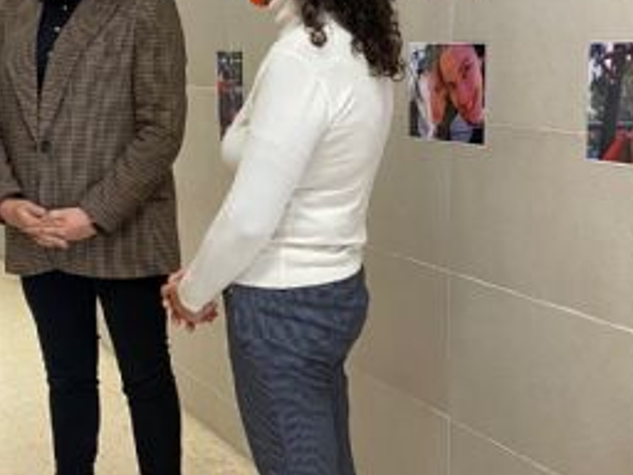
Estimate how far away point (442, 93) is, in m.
2.289
